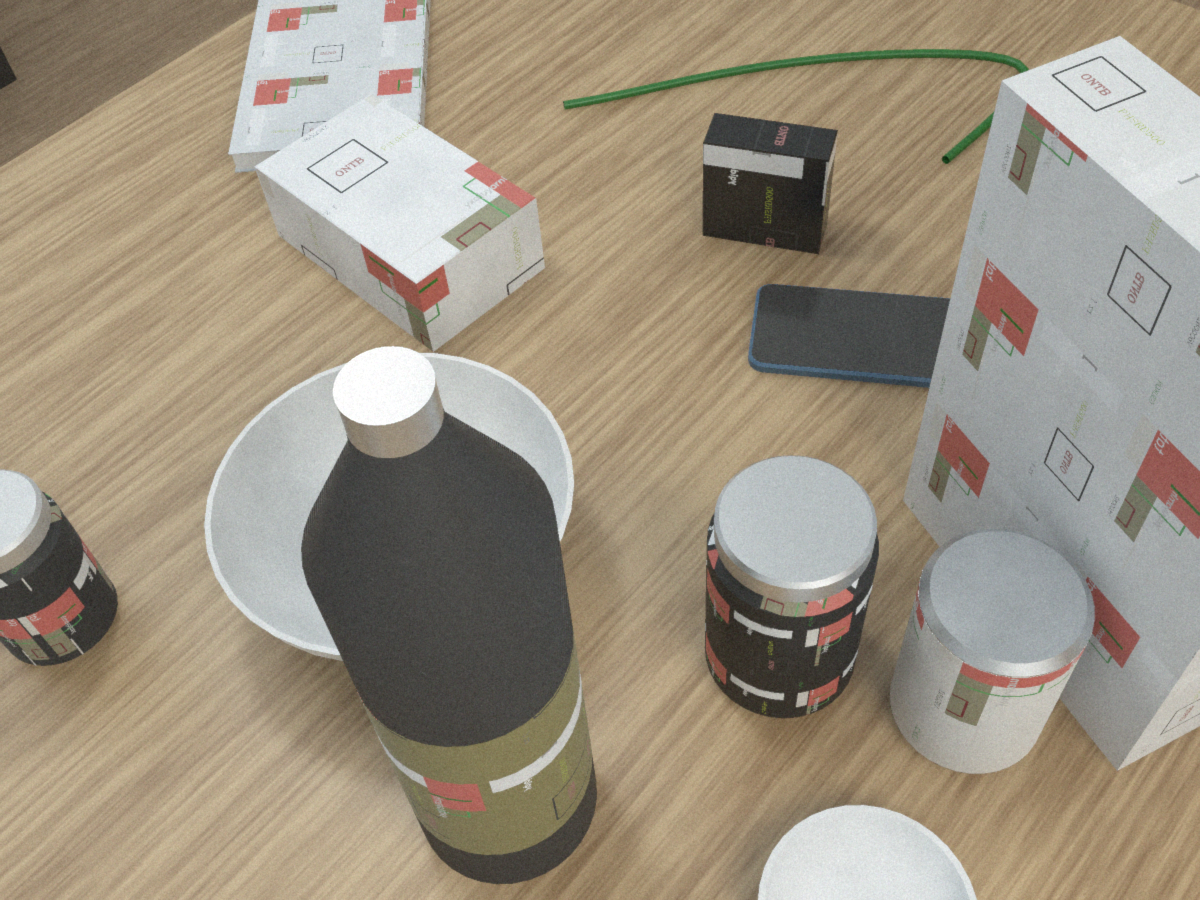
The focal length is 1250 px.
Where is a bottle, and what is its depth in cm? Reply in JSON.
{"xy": [454, 622], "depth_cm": 40.1}
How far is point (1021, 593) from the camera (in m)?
0.54
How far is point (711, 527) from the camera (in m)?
0.57
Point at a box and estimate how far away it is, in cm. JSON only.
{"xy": [404, 219], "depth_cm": 77.9}
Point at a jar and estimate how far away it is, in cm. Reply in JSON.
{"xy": [788, 584], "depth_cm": 53.1}
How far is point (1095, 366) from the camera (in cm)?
49.6
